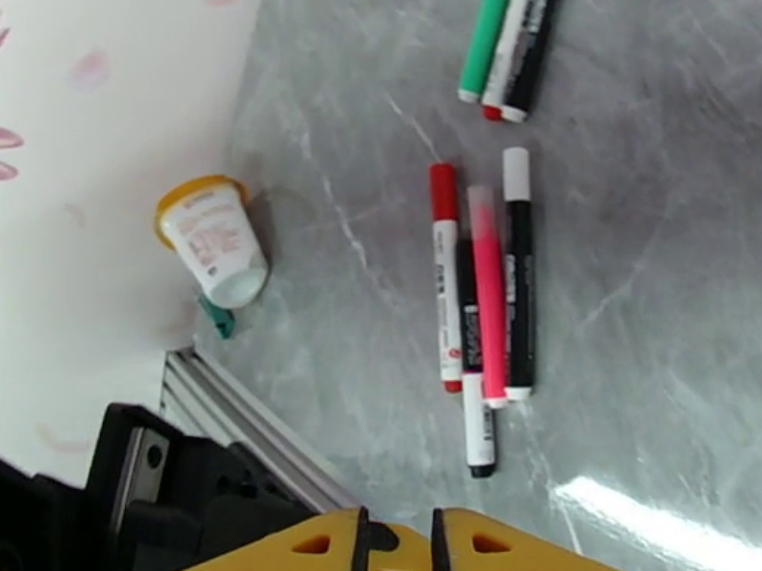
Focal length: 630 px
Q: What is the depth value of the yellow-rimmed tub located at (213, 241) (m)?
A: 0.547
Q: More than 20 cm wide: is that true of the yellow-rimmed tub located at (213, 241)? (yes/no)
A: no
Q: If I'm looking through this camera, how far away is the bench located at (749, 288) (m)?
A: 0.255
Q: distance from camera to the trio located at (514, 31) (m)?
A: 0.365
